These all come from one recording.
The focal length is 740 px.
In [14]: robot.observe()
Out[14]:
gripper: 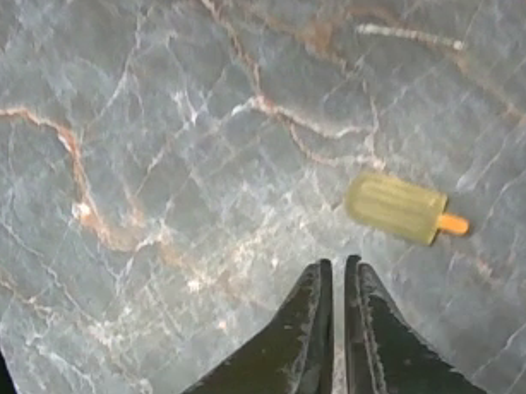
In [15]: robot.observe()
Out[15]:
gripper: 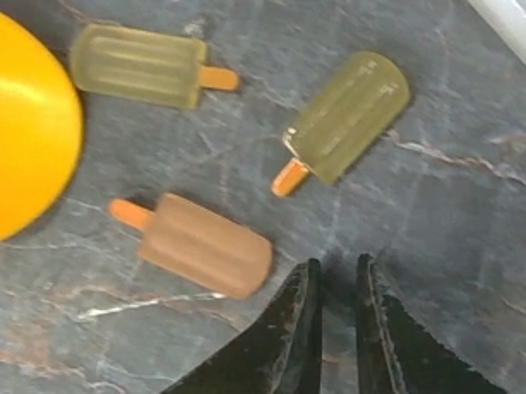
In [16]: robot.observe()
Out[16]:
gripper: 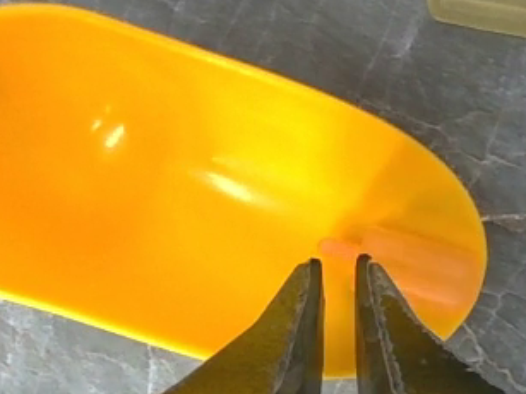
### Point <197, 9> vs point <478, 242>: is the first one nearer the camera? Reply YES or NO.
NO.

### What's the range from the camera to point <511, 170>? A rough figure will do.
Approximately 6 inches.

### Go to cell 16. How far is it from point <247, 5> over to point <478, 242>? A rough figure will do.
Approximately 3 inches.

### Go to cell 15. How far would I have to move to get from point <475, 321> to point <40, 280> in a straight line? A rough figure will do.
Approximately 4 inches.

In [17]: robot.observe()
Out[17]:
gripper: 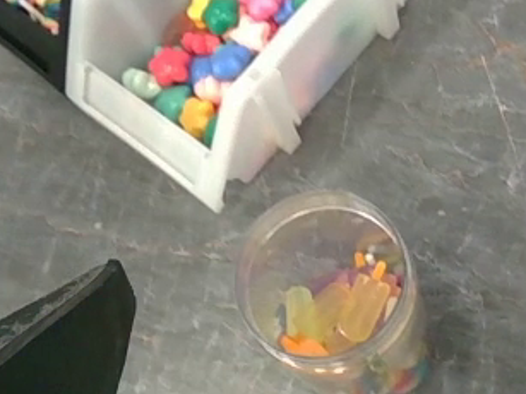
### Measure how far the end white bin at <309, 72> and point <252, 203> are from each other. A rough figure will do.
Approximately 3 inches.

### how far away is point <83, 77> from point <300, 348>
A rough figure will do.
Approximately 9 inches.

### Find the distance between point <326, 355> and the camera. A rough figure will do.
Approximately 10 inches.

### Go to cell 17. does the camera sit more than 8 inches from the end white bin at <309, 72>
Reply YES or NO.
YES.

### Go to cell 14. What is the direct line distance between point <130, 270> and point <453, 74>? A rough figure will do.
Approximately 4 inches.

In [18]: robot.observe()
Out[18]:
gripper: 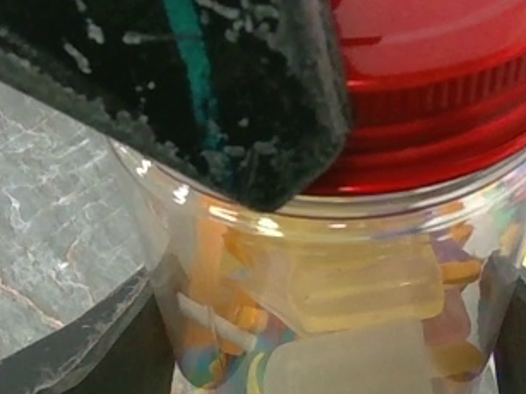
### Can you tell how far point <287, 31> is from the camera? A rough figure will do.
Approximately 2 inches.

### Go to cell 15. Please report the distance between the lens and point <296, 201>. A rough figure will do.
Approximately 6 inches.

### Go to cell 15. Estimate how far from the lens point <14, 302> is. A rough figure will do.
Approximately 7 inches.

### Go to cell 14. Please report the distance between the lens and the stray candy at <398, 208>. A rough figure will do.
Approximately 8 inches.

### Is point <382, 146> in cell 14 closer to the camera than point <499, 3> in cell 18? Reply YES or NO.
NO.

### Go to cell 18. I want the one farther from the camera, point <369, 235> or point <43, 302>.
Point <43, 302>.

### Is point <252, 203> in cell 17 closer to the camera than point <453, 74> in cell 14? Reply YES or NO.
NO.

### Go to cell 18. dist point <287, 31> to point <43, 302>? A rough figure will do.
Approximately 11 inches.

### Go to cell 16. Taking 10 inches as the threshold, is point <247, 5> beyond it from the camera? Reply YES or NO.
NO.

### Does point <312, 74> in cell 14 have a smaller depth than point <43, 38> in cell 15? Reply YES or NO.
NO.

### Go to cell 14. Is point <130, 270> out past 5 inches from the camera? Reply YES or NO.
YES.

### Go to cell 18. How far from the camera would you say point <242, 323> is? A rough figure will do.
Approximately 4 inches.

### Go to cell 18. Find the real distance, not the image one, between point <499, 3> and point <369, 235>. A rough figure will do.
Approximately 1 inch.

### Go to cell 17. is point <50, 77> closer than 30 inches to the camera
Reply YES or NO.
YES.

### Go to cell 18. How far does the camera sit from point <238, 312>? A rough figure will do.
Approximately 4 inches.

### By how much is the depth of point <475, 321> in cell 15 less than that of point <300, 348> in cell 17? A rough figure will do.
5 inches.

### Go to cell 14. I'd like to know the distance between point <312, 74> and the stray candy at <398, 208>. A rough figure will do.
Approximately 2 inches.

